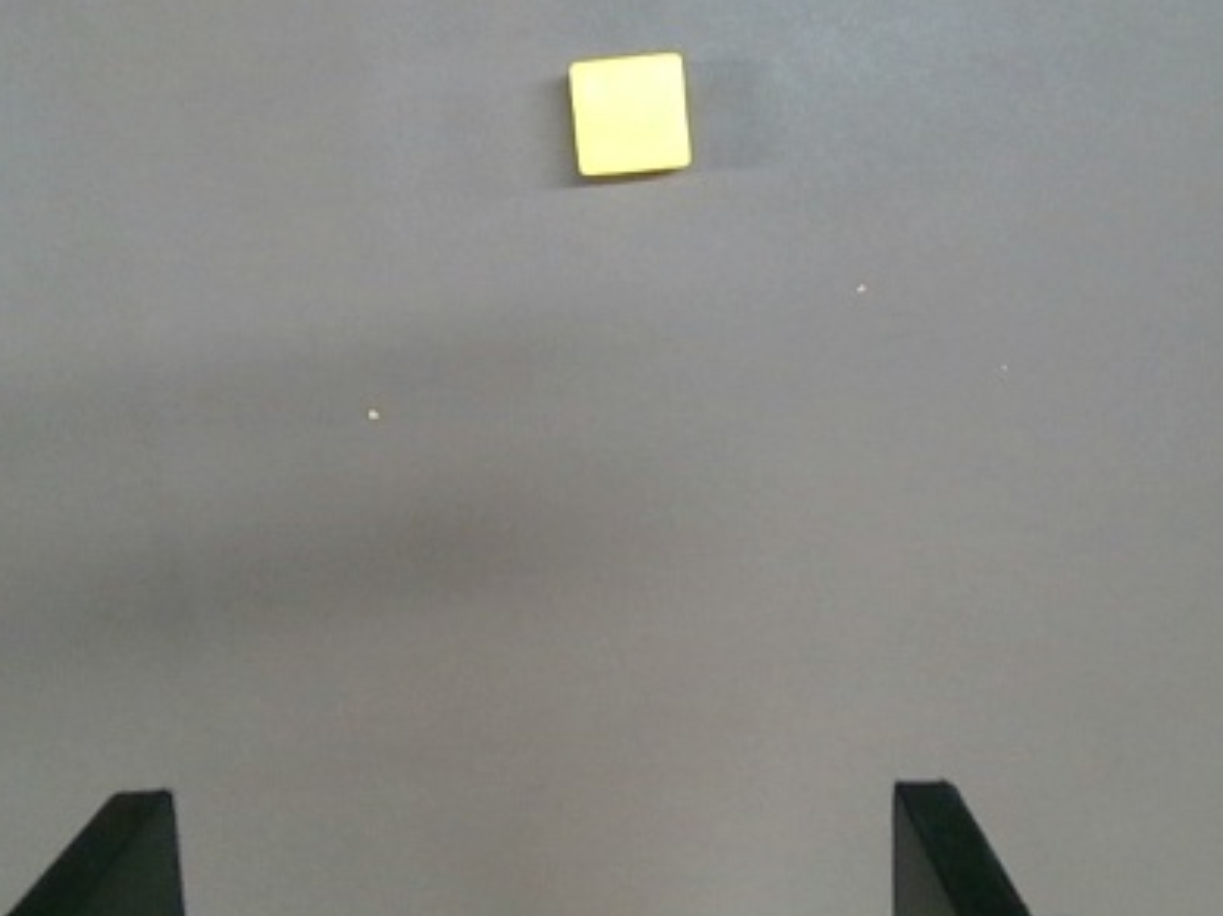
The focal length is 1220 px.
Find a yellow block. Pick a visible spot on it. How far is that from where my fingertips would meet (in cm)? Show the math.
Where the fingertips would meet: pixel (538, 808), depth ≈ 16.4 cm
Yellow block: pixel (627, 98), depth ≈ 52.2 cm
Forward = object depth − fingertip depth = 52.2 − 16.4 = 35.8 cm
Right of the fingertips ≈ 1.5 cm
Down from the fingertips ≈ -17.6 cm
Straight-line distance = √(forward² + right² + down²) = √(35.8² + 1.5² + (-17.6)²) = 39.9 cm
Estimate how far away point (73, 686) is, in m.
0.618
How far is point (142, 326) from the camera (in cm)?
58.8
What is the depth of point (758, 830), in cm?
63.0
